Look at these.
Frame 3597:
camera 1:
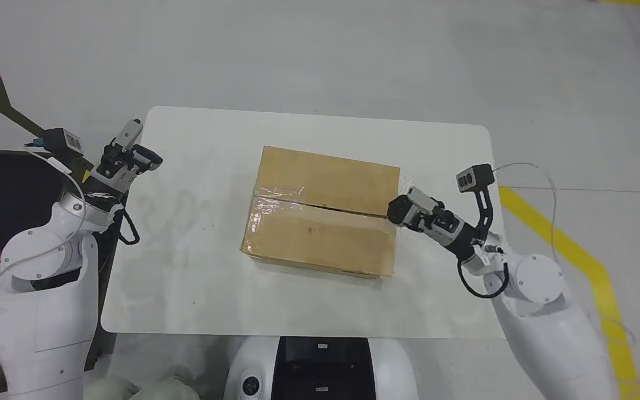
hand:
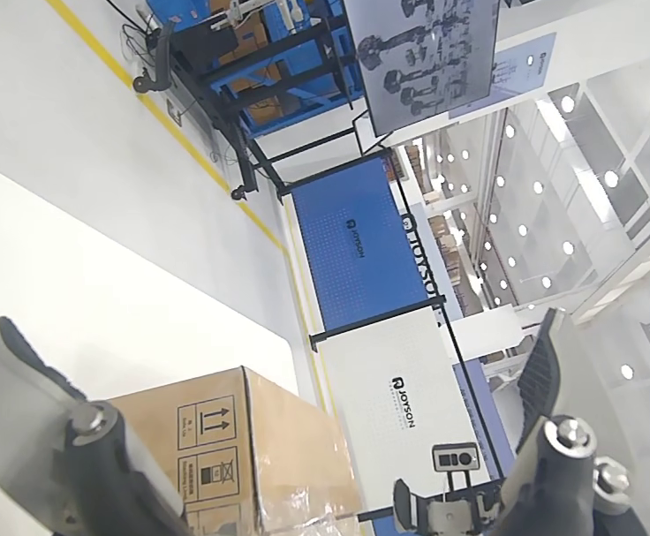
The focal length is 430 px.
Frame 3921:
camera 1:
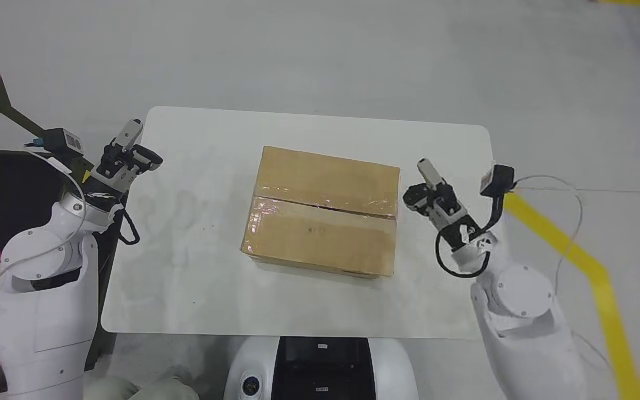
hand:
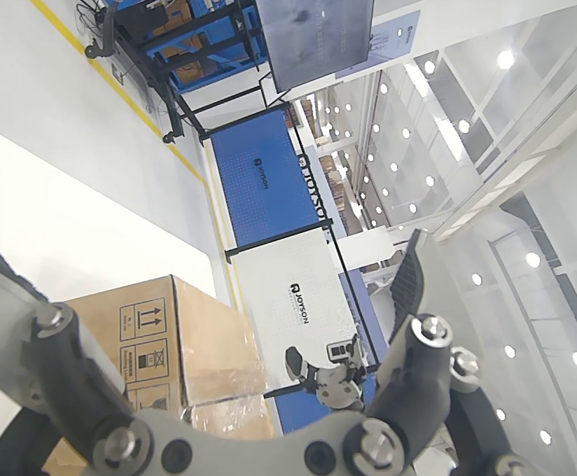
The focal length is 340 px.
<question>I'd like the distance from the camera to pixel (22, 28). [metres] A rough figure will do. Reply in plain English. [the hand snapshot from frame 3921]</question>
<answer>Roughly 1.3 m.</answer>
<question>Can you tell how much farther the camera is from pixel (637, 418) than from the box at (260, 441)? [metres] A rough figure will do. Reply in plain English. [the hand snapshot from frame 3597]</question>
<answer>Close to 4.9 m.</answer>
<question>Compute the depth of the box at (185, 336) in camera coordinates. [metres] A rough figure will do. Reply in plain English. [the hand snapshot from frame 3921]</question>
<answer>Estimated at 0.3 m.</answer>
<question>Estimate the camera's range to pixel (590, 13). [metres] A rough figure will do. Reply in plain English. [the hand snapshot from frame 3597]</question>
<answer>Roughly 3.1 m from the viewpoint.</answer>
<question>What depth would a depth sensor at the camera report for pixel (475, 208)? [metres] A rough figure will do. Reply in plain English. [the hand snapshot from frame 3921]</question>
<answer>Estimated at 5.4 m.</answer>
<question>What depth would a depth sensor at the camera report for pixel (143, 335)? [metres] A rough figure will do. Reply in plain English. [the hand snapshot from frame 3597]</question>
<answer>Somewhere near 0.5 m.</answer>
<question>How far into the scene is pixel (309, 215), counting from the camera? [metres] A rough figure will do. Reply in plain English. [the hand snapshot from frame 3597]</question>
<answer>Close to 3.8 m.</answer>
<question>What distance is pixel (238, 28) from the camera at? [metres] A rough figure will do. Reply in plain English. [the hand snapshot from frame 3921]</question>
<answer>Around 2.3 m.</answer>
